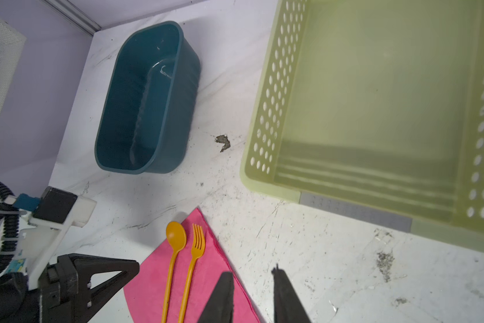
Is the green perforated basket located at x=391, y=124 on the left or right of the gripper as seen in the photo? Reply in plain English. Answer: Looks like right.
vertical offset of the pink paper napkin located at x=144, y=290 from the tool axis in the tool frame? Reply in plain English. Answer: The up/down move of the end effector in its own frame that lines it up with the pink paper napkin located at x=144, y=290 is 0.226 m down.
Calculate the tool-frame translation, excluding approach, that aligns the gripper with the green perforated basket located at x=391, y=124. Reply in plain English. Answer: It's 0.165 m to the right and 0.029 m up.
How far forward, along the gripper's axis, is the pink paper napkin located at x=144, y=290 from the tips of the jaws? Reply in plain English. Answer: 0.142 m in the pointing direction.
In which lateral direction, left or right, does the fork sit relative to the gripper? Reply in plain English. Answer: The answer is left.
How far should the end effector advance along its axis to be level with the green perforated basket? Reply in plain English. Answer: About 0.158 m along the axis.
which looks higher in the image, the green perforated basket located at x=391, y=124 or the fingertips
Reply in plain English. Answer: The green perforated basket located at x=391, y=124 is higher in the image.
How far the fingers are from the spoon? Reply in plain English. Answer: The spoon is 0.242 m away.
